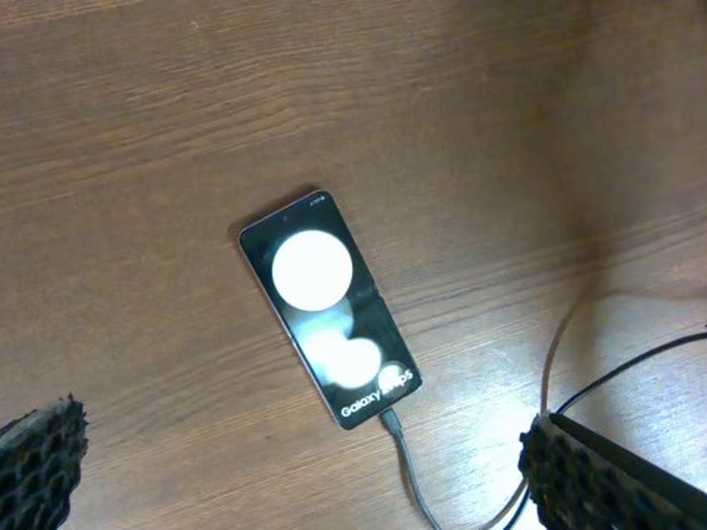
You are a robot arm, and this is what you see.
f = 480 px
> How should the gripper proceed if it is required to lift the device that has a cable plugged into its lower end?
It should grip the device gently by its long side edges and avoid pulling on the attached cable.
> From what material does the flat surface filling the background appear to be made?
The surface appears to be made of wood or a wood-grain laminate.
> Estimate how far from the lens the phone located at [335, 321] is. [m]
0.338 metres
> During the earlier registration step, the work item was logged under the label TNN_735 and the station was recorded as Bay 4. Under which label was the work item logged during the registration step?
The work item was logged under the label TNN_735.
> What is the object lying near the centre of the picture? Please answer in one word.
Phone
